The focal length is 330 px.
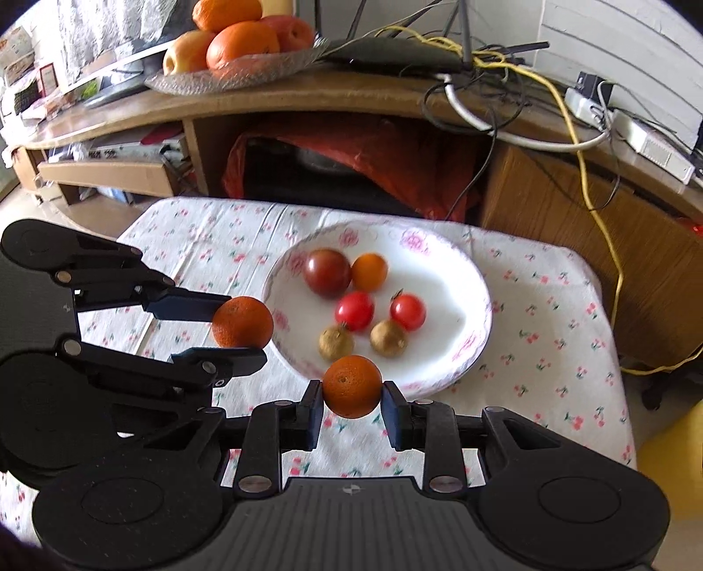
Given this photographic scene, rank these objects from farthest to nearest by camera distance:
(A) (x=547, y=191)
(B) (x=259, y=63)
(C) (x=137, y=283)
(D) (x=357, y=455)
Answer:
(A) (x=547, y=191) → (B) (x=259, y=63) → (D) (x=357, y=455) → (C) (x=137, y=283)

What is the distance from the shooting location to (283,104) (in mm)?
288

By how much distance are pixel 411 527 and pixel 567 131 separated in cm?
36.4

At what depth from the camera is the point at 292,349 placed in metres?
0.231

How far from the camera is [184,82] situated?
261 mm

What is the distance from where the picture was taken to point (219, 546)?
3.8 centimetres

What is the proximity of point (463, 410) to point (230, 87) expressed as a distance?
15.94 inches

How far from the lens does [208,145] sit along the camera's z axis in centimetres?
39.0

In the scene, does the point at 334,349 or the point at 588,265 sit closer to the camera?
the point at 334,349

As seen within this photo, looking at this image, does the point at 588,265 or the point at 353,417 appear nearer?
the point at 353,417

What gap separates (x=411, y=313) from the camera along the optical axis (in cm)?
24.5

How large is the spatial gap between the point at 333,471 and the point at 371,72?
1.392 ft

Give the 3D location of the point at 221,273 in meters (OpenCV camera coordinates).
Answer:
(-0.130, -0.035, 0.301)

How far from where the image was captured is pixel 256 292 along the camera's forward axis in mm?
290

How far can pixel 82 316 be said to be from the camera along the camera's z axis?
260 millimetres

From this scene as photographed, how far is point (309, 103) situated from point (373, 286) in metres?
0.201

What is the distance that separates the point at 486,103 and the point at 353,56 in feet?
0.653

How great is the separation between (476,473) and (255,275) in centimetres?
25.1

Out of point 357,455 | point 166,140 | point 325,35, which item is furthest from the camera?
point 325,35

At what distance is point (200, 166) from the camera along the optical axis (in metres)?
0.402

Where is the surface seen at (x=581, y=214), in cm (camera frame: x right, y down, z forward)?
(24.9, -10.4, 28.1)

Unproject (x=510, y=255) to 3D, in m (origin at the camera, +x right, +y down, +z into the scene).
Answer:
(0.165, -0.056, 0.311)

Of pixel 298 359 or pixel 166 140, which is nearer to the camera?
pixel 298 359
